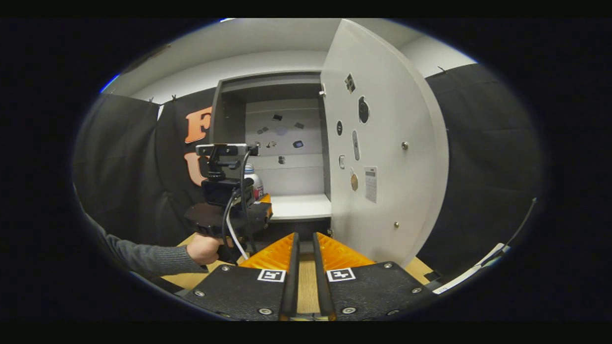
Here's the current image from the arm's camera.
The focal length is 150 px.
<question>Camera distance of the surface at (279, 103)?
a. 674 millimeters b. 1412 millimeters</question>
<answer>a. 674 millimeters</answer>
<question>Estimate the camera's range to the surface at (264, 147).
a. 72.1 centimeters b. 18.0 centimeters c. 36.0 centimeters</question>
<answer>a. 72.1 centimeters</answer>
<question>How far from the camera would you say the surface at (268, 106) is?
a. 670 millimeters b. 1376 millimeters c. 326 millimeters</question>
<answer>a. 670 millimeters</answer>
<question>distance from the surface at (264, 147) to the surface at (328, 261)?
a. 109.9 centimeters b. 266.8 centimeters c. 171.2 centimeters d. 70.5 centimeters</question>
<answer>d. 70.5 centimeters</answer>
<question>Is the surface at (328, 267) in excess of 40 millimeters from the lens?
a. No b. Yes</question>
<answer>b. Yes</answer>
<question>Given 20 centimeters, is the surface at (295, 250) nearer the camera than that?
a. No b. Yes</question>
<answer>b. Yes</answer>
